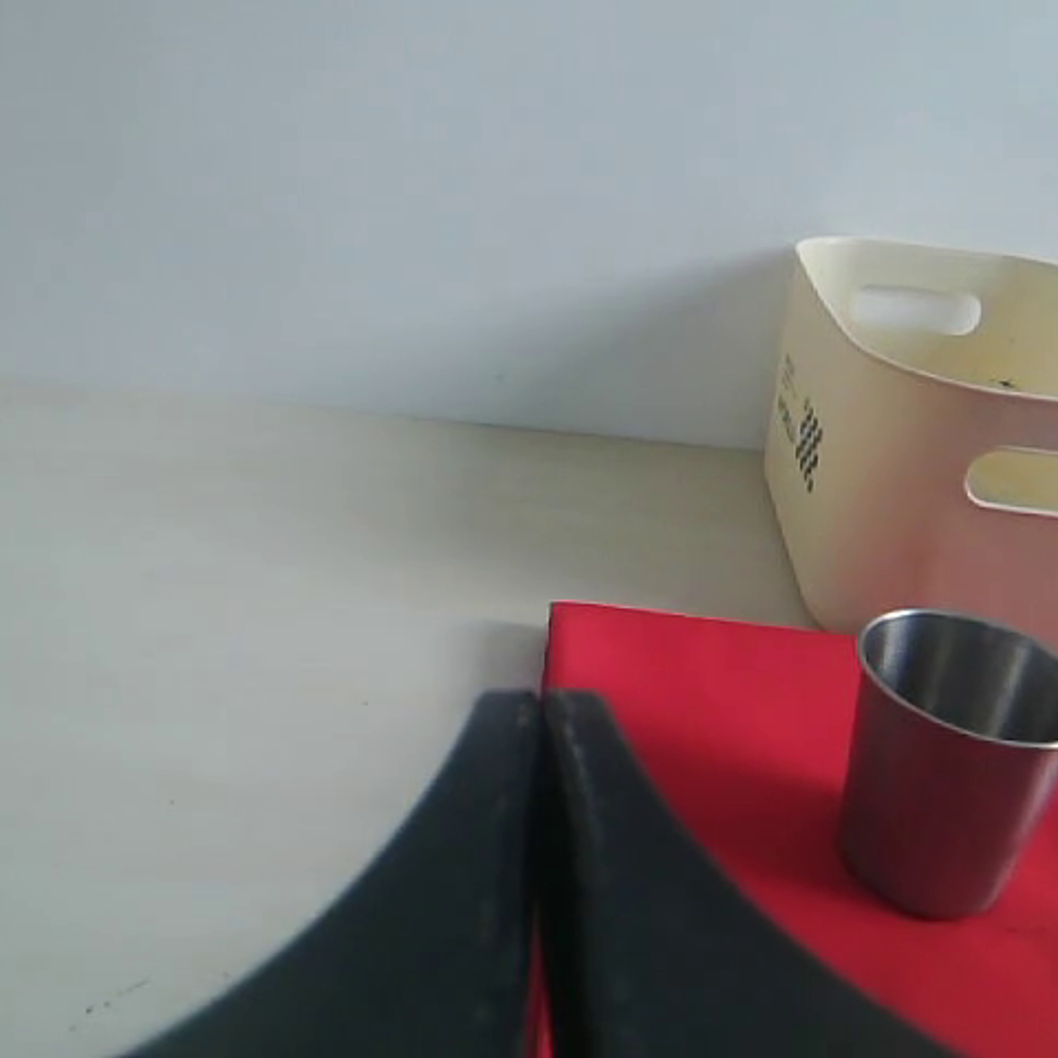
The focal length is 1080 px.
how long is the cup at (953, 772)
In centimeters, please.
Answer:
10.0 centimetres.
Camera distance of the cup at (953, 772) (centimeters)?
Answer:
33.0 centimetres.
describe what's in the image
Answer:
Dark gripper fingers point over a pale surface toward a red flat item with a metal cup on it, with a cream bin with handle cutouts behind and a plain light wall at the back.
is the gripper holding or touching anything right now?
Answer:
No, the fingers look closed together with nothing visible between them.
